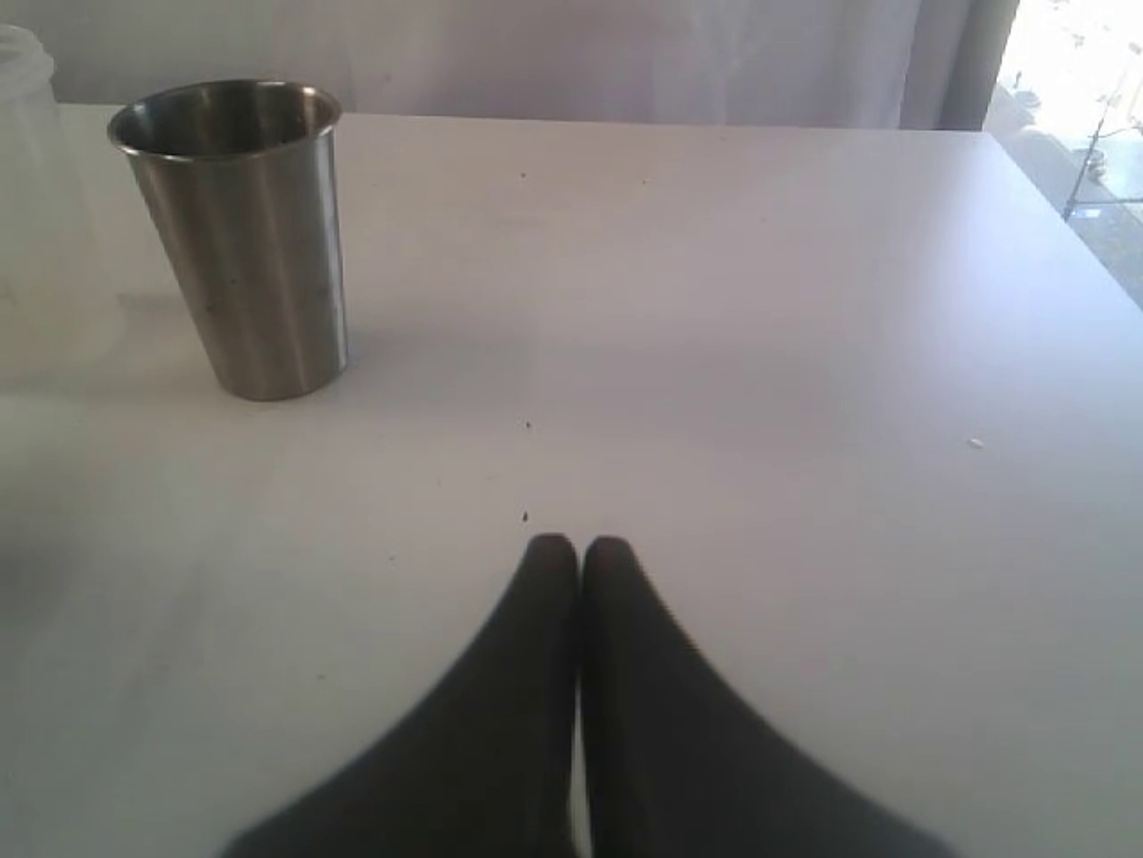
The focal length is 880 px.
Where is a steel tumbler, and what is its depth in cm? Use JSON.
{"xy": [263, 322], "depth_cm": 38.3}
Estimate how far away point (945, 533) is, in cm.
34.6
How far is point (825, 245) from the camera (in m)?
0.552
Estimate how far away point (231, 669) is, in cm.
29.4
